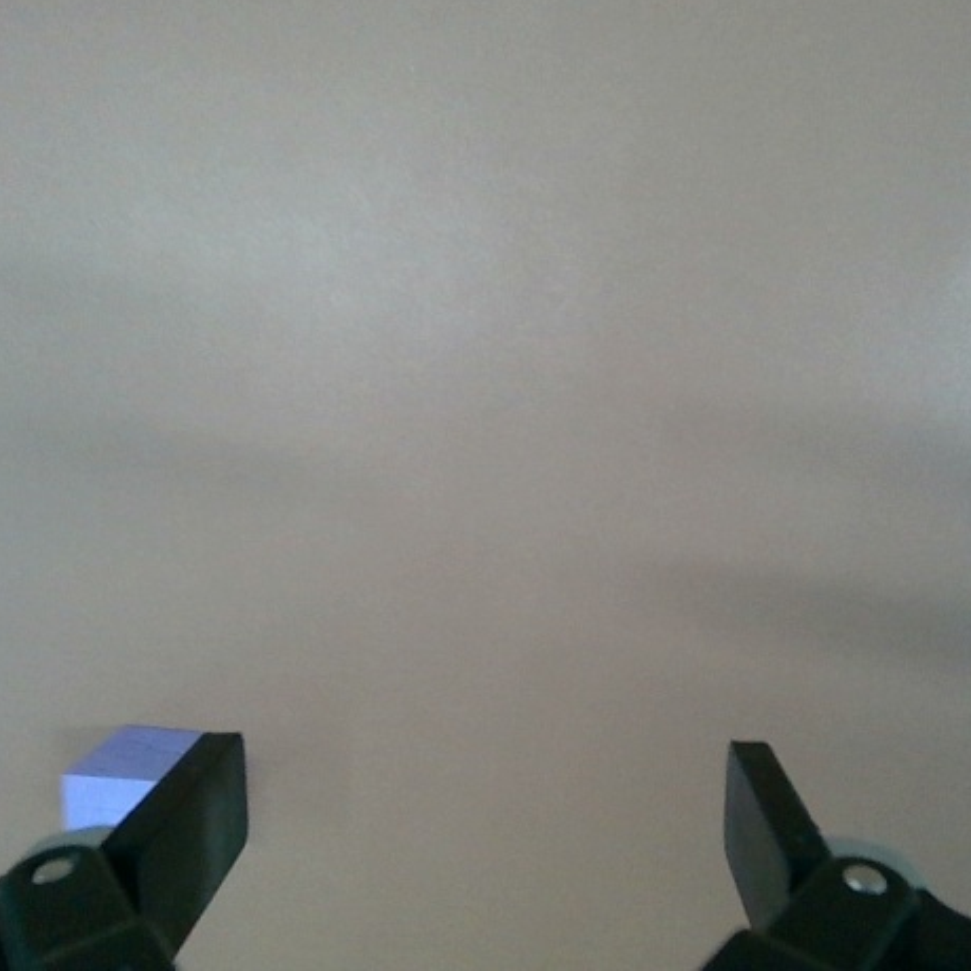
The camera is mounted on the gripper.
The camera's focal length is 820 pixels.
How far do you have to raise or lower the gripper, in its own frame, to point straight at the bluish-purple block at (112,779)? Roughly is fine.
Move the gripper 14 cm down.

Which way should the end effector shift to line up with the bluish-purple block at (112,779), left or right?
The bluish-purple block at (112,779)? left.

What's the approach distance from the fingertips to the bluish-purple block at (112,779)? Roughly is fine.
The bluish-purple block at (112,779) is 29 cm ahead.

